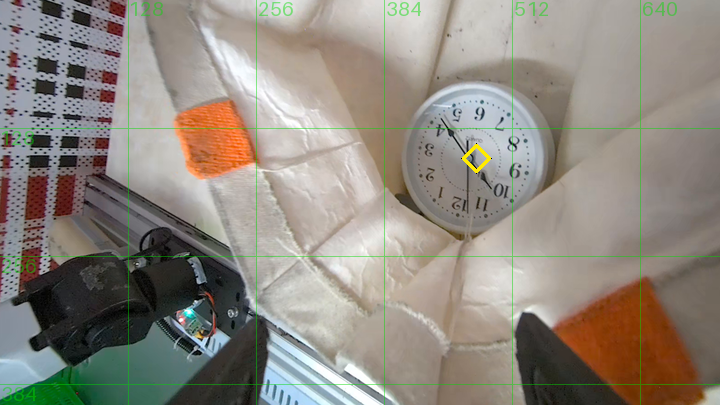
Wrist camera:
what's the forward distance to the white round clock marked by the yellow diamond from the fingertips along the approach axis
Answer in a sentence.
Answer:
I'd say 139 mm.
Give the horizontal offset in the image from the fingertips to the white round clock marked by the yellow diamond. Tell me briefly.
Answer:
Probably 64 mm to the right.
